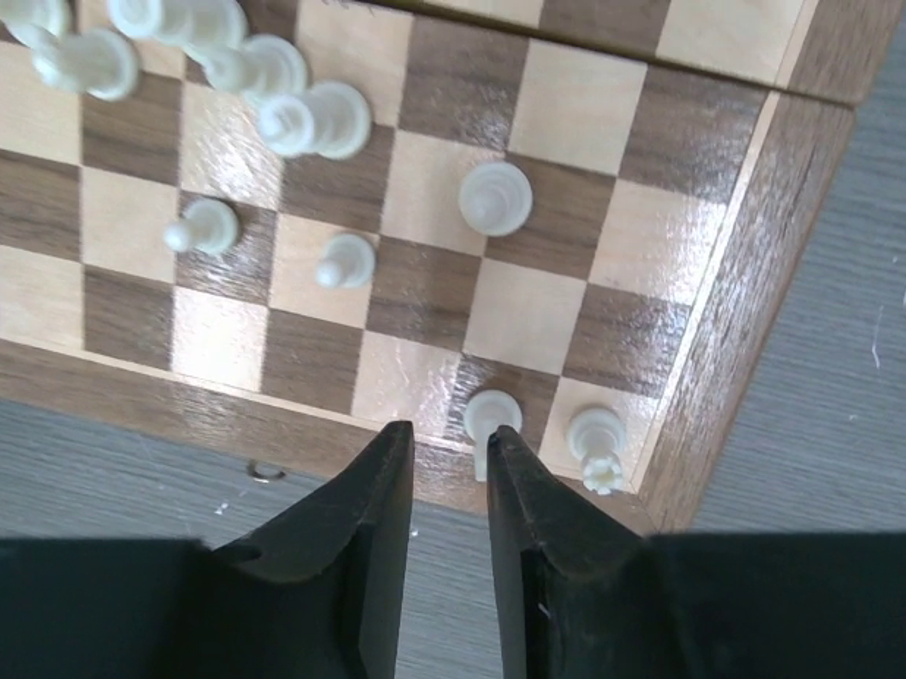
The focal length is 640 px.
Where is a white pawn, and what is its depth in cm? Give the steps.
Pixel: (204, 230)
Edge pixels: (184, 211), (222, 251)
Size in pixels = sqrt((222 - 184)**2 + (251 - 211)**2) = 55 px
Real size ~ 1.5 cm
Depth = focal length * real size / size in pixels = 640 * 1.5 / 55 = 17.5 cm
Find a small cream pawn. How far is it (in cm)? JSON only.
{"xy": [348, 264], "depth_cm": 17.4}
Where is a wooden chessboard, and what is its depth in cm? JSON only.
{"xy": [32, 301], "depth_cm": 20.4}
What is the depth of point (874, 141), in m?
0.183
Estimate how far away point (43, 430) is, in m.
0.251
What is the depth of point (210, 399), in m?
0.209
